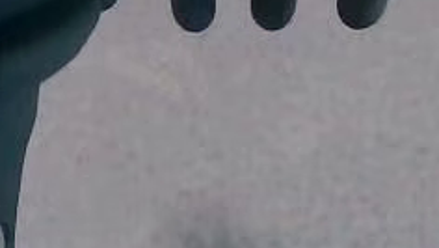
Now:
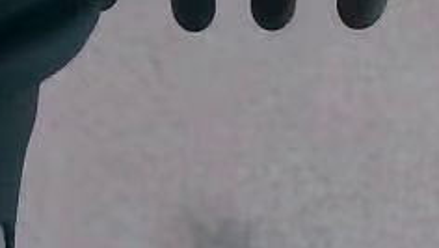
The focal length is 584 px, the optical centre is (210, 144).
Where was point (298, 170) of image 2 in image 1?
[346, 202]
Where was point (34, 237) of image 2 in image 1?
out of view
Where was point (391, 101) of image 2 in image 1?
out of view
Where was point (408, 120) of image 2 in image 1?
out of view
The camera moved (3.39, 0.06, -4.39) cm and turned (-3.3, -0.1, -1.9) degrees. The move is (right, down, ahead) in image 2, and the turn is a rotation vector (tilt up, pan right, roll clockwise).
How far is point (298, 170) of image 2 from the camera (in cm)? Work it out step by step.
In image 1: (346, 202)
Lens distortion: small
Without the rotation = (346, 202) rotated by (3.3, 0.1, 1.9) degrees = (345, 173)
Disparity in x = 345 - 298 = 47 px
Pixels from centre = 345 - 210 = 135 px
Depth = (focal length * move right - pixels from centre * move ahead) / disparity = (584 * 3.39 - 135 * (-4.39)) / 47 = (1979.76 - (-592.65)) / 47 = 2572.41 / 47 = 54.7 cm
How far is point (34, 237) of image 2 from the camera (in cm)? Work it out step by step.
In image 1: out of view, so can't triangulate
Depth ≈ 53.3 cm
